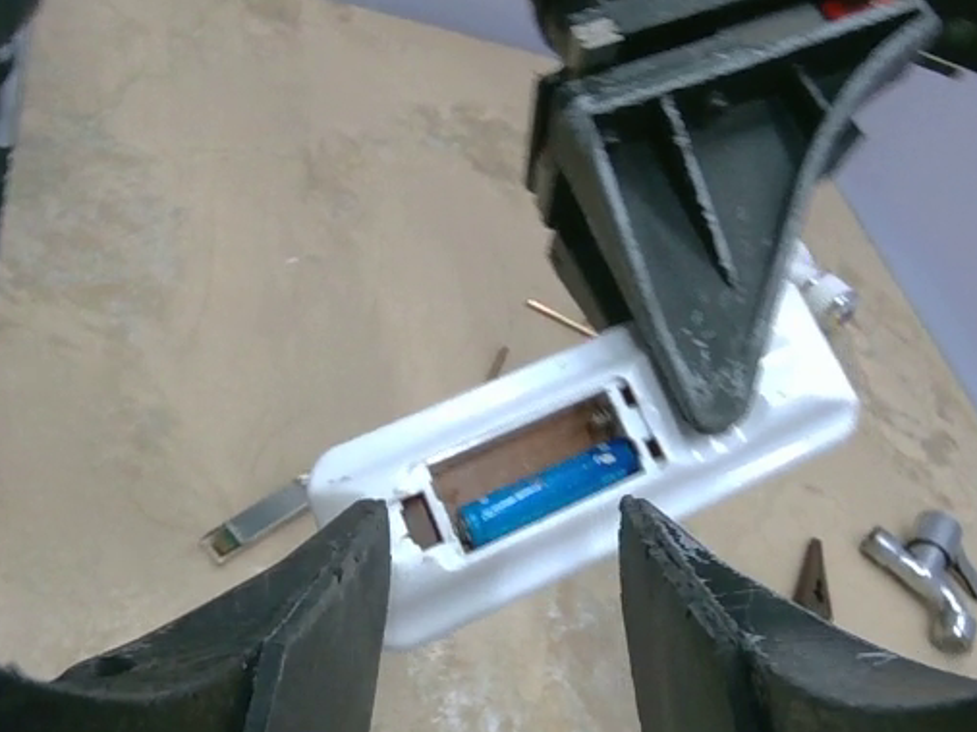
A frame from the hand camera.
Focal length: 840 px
Question: With 4 cm more along my pointing direction, would I still be short of the blue battery? Write 1 for yes and 0 for no.
Answer: 0

Question: What side-to-side motion aligns the claw with the blue battery?
Answer: right 0.6 cm

